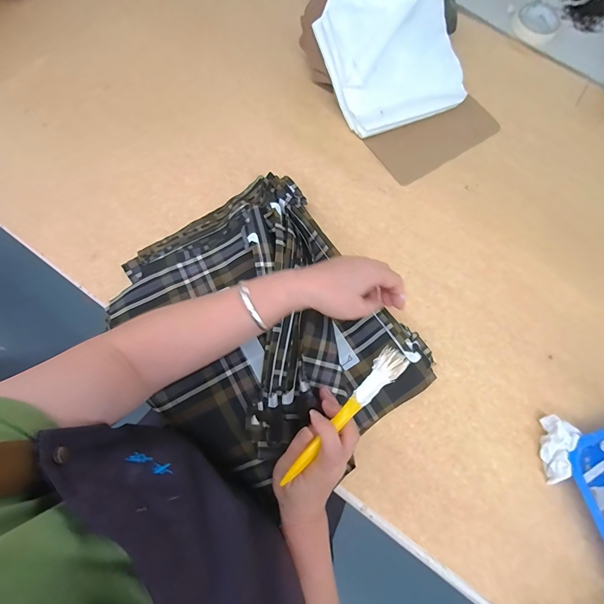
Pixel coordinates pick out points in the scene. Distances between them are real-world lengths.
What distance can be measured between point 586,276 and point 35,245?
827mm

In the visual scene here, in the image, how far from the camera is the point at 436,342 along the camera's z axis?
476mm

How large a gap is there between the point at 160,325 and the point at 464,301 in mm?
427

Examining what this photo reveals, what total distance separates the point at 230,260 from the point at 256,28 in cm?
47.9

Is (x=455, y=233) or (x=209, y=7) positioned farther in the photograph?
(x=209, y=7)

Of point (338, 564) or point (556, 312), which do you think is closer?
point (556, 312)

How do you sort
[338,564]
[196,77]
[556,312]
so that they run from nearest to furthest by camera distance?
[556,312]
[196,77]
[338,564]

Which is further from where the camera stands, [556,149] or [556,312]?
[556,149]

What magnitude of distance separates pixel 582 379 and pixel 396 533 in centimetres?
34.7

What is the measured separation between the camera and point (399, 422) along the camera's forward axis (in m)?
0.439

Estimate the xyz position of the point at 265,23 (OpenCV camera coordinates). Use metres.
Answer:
(-0.069, -0.525, 0.621)

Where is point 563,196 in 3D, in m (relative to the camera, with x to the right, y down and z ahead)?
(0.447, -0.181, 0.565)

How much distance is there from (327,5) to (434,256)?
1.447 ft

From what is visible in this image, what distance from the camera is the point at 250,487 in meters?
0.411

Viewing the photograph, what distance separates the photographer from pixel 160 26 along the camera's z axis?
23.48 inches

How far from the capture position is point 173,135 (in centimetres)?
55.3

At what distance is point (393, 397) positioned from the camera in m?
0.436

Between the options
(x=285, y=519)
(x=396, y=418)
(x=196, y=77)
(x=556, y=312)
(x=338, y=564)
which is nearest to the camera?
(x=285, y=519)

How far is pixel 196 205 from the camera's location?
1.684ft

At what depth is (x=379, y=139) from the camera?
576mm

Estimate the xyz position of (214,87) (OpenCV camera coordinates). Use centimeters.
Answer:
(-15.4, -37.8, 58.1)

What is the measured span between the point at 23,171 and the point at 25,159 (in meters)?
0.021

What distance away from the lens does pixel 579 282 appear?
0.511 meters
